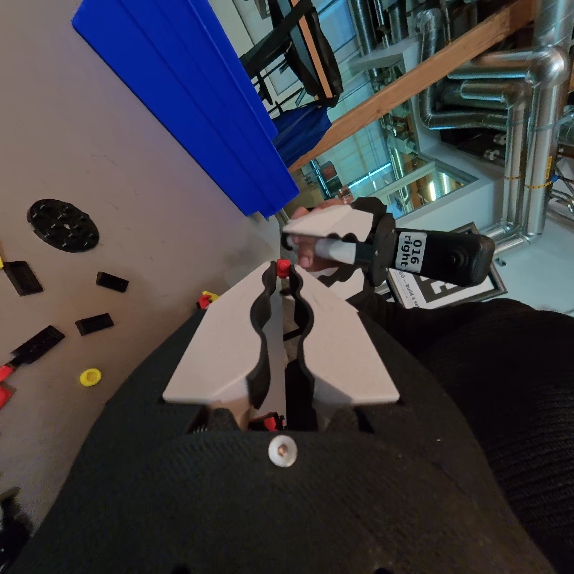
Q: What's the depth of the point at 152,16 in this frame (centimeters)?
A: around 21 centimeters
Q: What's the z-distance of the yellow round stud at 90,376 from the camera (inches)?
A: around 5 inches
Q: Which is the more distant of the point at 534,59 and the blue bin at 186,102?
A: the point at 534,59
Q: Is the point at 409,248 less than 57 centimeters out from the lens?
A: yes
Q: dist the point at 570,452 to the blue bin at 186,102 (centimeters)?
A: around 48 centimeters
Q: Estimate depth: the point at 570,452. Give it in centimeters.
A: around 19 centimeters
